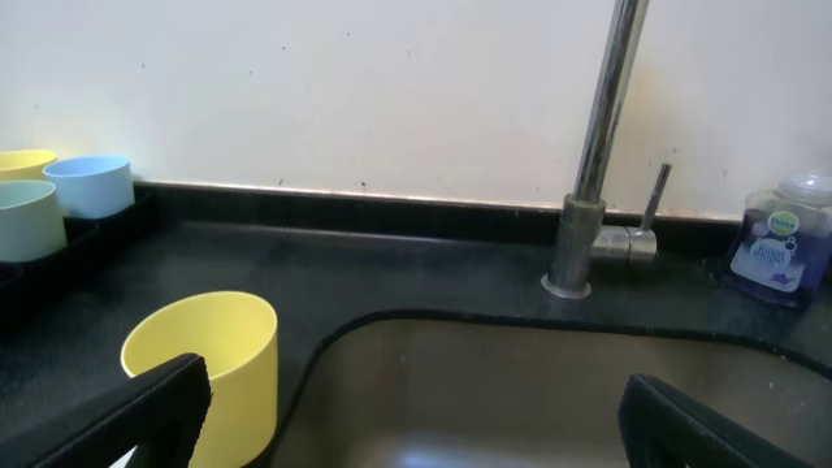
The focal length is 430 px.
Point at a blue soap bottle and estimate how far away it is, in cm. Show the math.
Pixel: (779, 241)
Opposite edges: (765, 298), (806, 176)
Size in pixels = √((806 − 765)² + (298 − 176)²) = 129 px
Real size ≈ 12.5 cm
Depth = focal length × real size / size in pixels = 430 × 12.5 / 129 = 41.7 cm
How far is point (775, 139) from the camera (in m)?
0.459
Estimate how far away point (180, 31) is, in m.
0.443
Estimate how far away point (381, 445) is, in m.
0.291
